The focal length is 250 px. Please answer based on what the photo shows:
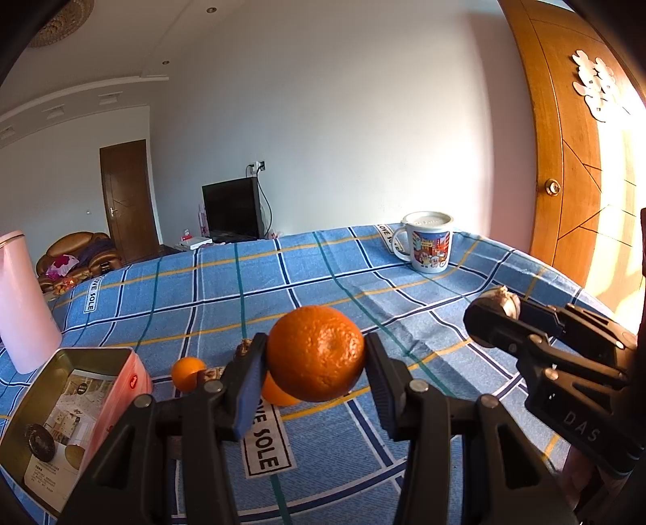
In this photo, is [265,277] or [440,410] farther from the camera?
[265,277]

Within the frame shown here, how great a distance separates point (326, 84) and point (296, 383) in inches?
60.92

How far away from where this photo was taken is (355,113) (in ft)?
3.613

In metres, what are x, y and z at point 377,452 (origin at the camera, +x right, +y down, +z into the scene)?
(0.045, 0.127, 0.141)

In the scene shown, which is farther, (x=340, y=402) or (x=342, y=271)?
(x=342, y=271)

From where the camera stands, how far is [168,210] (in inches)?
125.61

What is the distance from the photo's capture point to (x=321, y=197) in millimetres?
1453

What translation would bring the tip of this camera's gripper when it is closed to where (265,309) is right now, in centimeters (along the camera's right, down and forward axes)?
(-7.1, 1.3, 21.2)

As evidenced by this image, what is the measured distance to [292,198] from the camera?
1596mm

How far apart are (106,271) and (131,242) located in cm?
133.2

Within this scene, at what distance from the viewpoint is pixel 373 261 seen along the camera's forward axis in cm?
46.1

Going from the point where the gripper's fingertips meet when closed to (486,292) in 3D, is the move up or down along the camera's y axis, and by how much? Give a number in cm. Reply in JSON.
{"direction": "up", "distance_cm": 2.5}

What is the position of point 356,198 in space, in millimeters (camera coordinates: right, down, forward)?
(224, -430, 1313)

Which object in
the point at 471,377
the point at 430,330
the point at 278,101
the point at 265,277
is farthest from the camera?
the point at 278,101

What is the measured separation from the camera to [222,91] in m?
1.656

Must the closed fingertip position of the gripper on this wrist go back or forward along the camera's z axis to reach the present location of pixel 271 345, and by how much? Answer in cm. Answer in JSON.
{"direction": "back", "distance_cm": 2.8}

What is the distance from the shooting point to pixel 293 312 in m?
0.113

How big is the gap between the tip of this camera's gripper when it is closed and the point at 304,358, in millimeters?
36

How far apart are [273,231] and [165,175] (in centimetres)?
256.7

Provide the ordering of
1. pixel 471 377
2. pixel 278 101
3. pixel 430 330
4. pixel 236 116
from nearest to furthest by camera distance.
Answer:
pixel 471 377, pixel 430 330, pixel 278 101, pixel 236 116

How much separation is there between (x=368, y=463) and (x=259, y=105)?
1993 millimetres

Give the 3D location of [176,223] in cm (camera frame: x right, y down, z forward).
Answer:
(-201.6, -77.0, 311.0)

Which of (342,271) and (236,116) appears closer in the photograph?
(342,271)

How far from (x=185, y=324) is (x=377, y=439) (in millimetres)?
288

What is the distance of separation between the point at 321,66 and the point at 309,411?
163.3 centimetres

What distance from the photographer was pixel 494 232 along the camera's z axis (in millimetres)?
902

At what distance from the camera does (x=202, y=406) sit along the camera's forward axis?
64 mm
